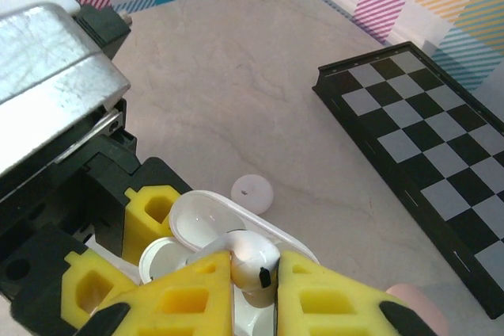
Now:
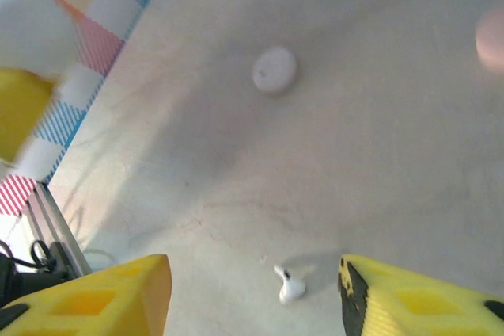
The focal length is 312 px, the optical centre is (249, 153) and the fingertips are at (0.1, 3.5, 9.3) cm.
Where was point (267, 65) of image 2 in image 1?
[251, 185]
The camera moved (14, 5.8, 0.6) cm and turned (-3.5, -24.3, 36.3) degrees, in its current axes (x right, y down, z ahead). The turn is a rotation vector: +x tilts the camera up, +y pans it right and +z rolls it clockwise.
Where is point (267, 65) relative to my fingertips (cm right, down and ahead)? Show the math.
In image 1: (251, 185)
Lens distortion: small
Corrected for the turn = (251, 185) rotated by (3.5, 24.3, -36.3) degrees = (398, 117)
Disparity in x = 398 − 267 = 131 px
Pixels from centre = 398 − 249 = 149 px
Depth = (focal length × move right − pixels from centre × move ahead) / disparity = (312 × 14 − 149 × 0.6) / 131 = (4368 − 89.4) / 131 = 4278.6 / 131 = 32.7 cm
Right of the camera = (x − centre x) × depth / focal length = (267 − 249) × 32.7 / 312 = 1.9 cm
Down from the camera = (y − centre y) × depth / focal length = (65 − 153) × 32.7 / 312 = -9.2 cm
Offset = (right, down, depth) − fingertips = (1.9, -9.2, 32.7) − (0.1, 3.5, 9.3) = (1.8, -12.7, 23.4) cm
Is that point where the fingertips would close? no
